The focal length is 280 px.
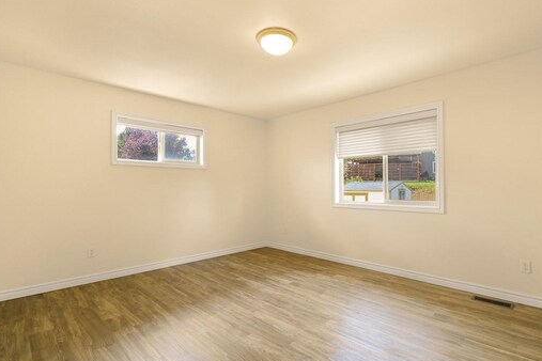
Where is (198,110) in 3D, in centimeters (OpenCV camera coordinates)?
(-118, -117, 468)

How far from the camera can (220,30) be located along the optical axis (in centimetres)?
239

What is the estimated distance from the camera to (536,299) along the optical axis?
2.51 metres

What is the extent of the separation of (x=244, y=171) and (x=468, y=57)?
385 centimetres

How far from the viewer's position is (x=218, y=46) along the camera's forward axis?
2.67 metres

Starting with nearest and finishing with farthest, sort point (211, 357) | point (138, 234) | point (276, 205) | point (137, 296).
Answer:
1. point (211, 357)
2. point (137, 296)
3. point (138, 234)
4. point (276, 205)

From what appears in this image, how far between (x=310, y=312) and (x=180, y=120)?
11.1ft

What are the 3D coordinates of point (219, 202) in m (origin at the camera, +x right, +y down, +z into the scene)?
(-0.87, 0.37, 4.96)

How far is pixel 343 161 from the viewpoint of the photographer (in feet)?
14.6

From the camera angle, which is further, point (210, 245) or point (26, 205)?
point (210, 245)

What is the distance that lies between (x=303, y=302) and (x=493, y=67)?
127 inches

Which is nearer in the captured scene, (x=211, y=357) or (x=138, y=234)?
(x=211, y=357)

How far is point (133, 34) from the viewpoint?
252 cm

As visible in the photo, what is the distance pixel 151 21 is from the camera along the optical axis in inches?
90.8

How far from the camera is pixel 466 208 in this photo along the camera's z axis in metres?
2.97

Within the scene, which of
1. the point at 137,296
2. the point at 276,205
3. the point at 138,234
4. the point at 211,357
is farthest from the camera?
the point at 276,205

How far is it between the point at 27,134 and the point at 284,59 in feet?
9.76

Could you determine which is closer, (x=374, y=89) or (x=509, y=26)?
(x=509, y=26)

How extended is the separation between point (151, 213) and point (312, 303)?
8.76ft

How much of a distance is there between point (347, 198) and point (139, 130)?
10.9ft

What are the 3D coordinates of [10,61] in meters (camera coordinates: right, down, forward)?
(-2.76, -1.28, 3.18)

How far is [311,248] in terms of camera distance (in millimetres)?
4760

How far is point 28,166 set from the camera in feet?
10.9
